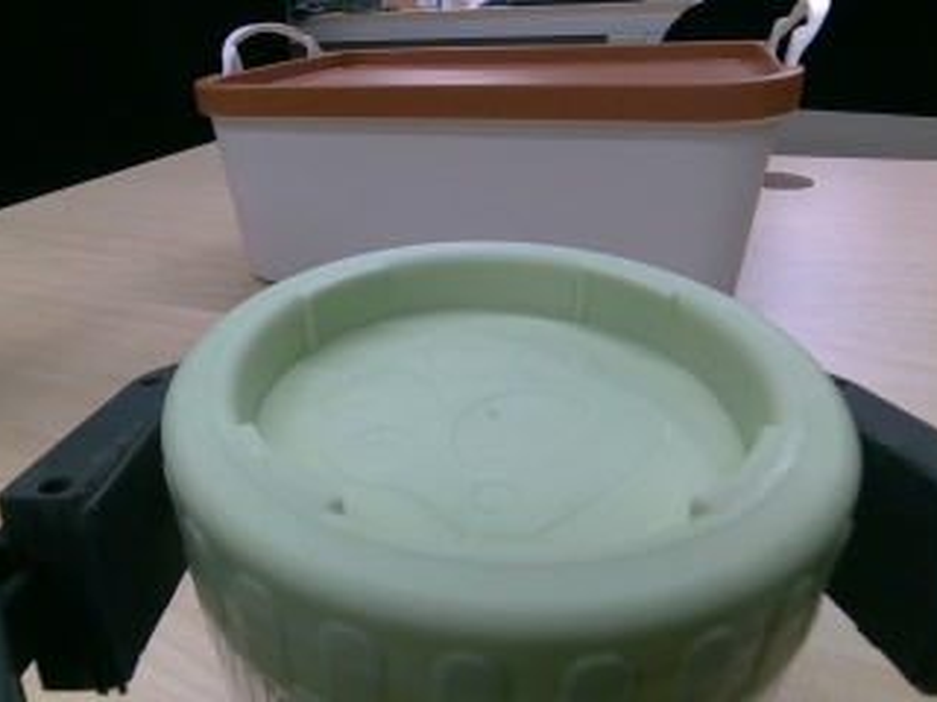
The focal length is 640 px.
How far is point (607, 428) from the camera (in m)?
0.084
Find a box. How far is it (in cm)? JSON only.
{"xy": [590, 147], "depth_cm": 23.4}
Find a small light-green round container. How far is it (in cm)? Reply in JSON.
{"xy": [513, 451], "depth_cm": 8.0}
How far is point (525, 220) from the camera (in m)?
0.259
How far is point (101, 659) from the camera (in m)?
0.068
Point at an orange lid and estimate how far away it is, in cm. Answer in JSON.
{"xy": [689, 83], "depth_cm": 21.0}
